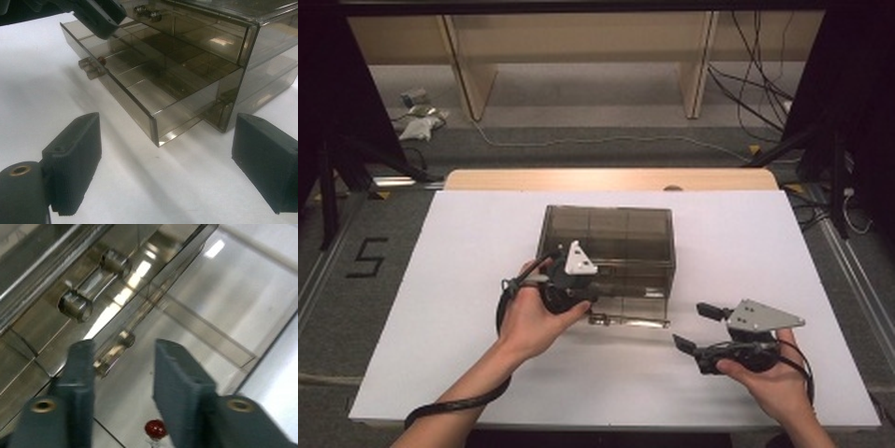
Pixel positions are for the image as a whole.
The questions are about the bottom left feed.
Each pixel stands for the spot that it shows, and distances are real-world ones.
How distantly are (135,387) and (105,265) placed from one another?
9.3 cm

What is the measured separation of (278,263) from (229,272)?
0.123 ft

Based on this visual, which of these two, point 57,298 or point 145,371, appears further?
point 145,371

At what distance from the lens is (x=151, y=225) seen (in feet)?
0.45

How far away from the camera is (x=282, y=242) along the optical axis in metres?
0.24

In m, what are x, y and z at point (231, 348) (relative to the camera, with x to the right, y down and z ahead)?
(0.054, 0.009, 0.195)

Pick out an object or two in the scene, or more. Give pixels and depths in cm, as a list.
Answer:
- small red bead (155, 429): 16.7 cm
- drawer handle (113, 357): 18.0 cm

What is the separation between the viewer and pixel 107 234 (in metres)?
0.11

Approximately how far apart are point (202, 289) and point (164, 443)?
0.378 ft

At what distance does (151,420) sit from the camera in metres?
0.17

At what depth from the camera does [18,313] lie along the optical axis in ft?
0.28

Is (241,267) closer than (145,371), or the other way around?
(145,371)

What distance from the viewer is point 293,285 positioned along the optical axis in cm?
22.0

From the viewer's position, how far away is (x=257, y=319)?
20.6 centimetres

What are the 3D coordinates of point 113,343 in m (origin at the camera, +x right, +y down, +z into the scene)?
(-0.023, 0.005, 0.175)

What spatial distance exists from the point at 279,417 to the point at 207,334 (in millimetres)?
66

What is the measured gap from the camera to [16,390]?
6.83 inches

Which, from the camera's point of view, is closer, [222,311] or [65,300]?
[65,300]
